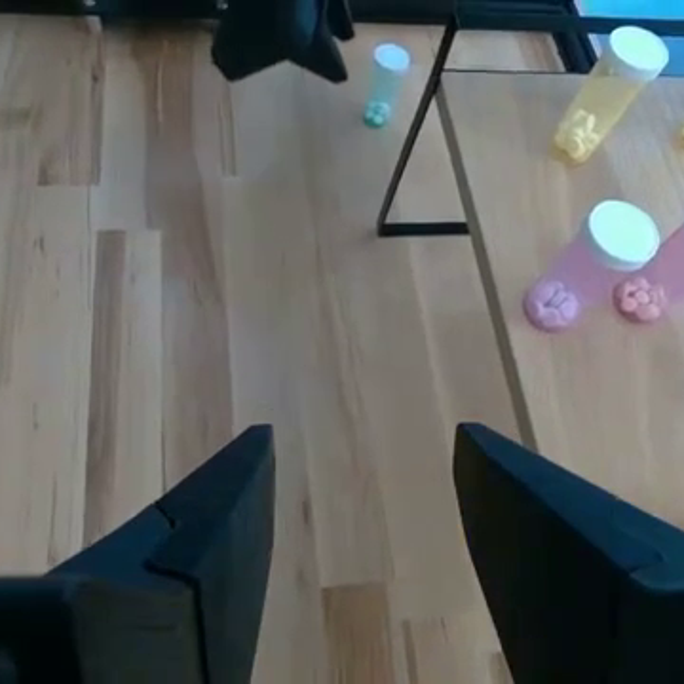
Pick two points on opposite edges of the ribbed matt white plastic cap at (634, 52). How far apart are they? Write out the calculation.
True size: about 2.7 cm
Edges: (609, 44), (666, 63)
Apparent size = sqrt((666 - 609)^2 + (63 - 44)^2) = 60 px
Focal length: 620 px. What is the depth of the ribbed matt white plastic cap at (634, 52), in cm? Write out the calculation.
Distance from the camera = focal length * true size / apparent size = 620 * 2.7 / 60 = 27.9 cm
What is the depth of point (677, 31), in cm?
31.1
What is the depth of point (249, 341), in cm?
40.8
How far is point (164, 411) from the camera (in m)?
0.381
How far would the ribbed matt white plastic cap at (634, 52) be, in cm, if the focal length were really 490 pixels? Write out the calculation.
Distance from the camera = focal length * true size / apparent size = 490 * 2.7 / 60 = 22.1 cm
